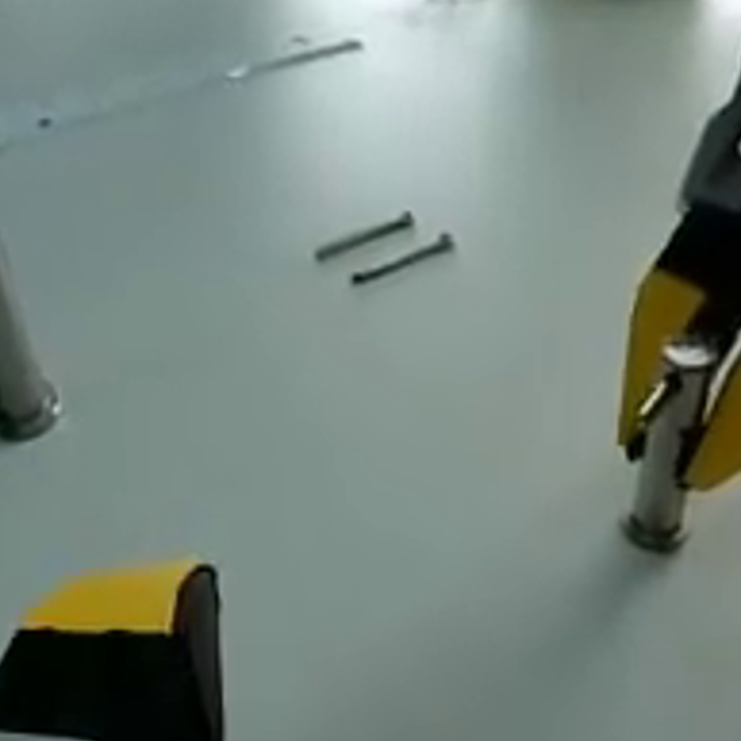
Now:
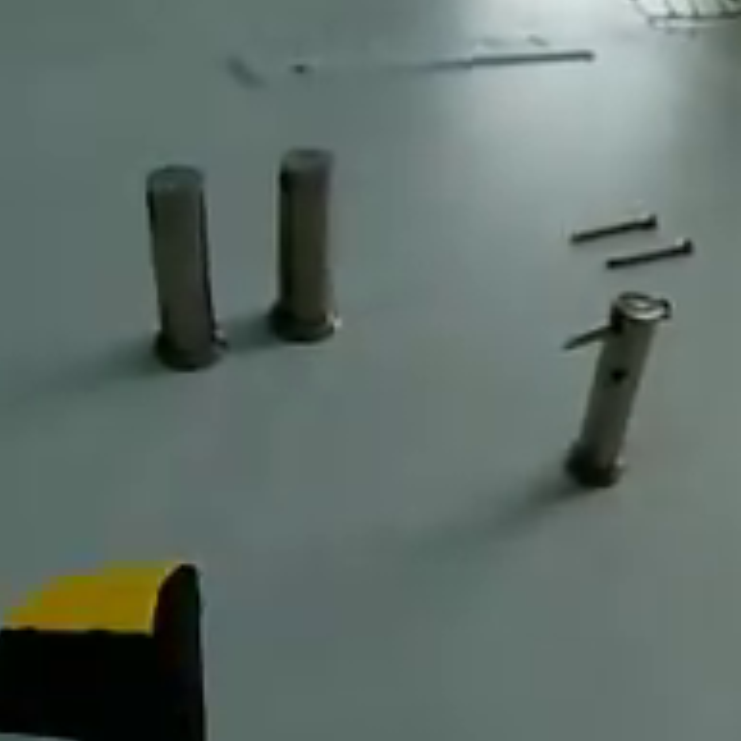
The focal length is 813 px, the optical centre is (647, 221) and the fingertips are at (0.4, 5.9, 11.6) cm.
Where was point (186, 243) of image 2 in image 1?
out of view
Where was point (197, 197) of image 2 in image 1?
out of view
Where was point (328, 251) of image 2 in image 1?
[18, 335]
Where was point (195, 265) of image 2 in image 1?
out of view
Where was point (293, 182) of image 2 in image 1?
out of view
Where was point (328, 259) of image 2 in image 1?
[20, 343]
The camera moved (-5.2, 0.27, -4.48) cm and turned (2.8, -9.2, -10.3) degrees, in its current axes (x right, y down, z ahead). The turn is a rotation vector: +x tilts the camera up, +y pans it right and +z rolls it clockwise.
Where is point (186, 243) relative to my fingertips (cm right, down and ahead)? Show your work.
Same point in image 1: out of view, so can't triangulate
Depth by eye ≈ 22.1 cm
Right of the camera ≈ -14.2 cm
Down from the camera ≈ 0.7 cm
From the fingertips = (right, down, depth) - fingertips = (-14.2, 0.7, 22.1) - (0.4, 5.9, 11.6) = (-14.6, -5.2, 10.5) cm
Is that point where the fingertips would close? no
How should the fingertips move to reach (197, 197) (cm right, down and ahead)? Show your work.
Same point in image 1: out of view, so can't triangulate
Depth by eye ≈ 22.0 cm
Right of the camera ≈ -13.7 cm
Down from the camera ≈ -0.7 cm
From the fingertips = (right, down, depth) - fingertips = (-13.7, -0.7, 22.0) - (0.4, 5.9, 11.6) = (-14.1, -6.6, 10.4) cm
Is that point where the fingertips would close? no
